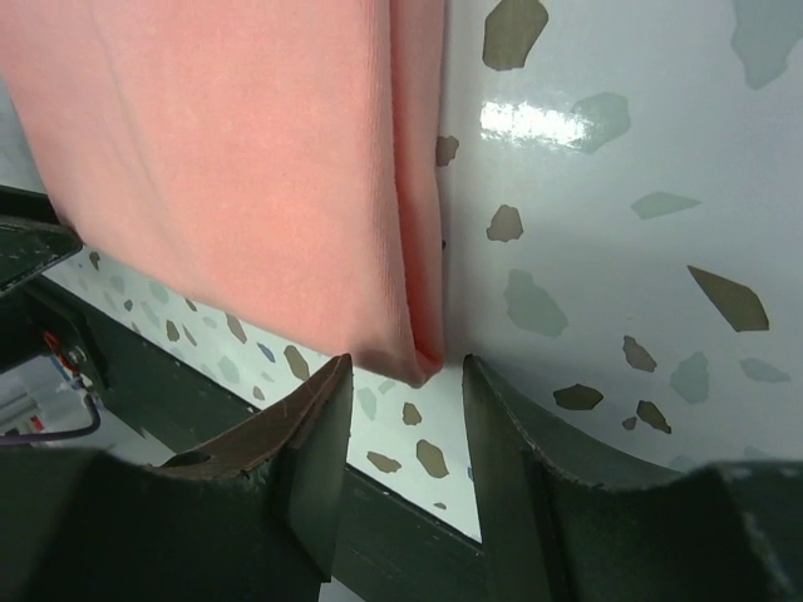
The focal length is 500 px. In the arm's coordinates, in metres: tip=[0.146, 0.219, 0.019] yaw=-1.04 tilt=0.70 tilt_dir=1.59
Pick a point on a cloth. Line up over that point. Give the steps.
Cloth: pixel (239, 147)
Where the gripper would land: (406, 368)
Error right in the image ≈ -0.049 m
Error up in the image ≈ 0.060 m
Image right, in the arm's axes = (cos(yaw), sin(yaw)) = (cos(-1.04), sin(-1.04)) = (0.506, -0.862)
Image up, in the arm's axes = (-sin(yaw), cos(yaw)) = (0.862, 0.506)
Move = error right · image right + error up · image up = -0.049 · (0.506, -0.862) + 0.060 · (0.862, 0.506) = (0.027, 0.073) m
Target = tip + move = (0.146, 0.219) + (0.027, 0.073) = (0.173, 0.292) m
Length of the move = √(0.027² + 0.073²) = 0.078 m
Already lined up (within 0.02 m)? 0.078 ≥ 0.02, so no
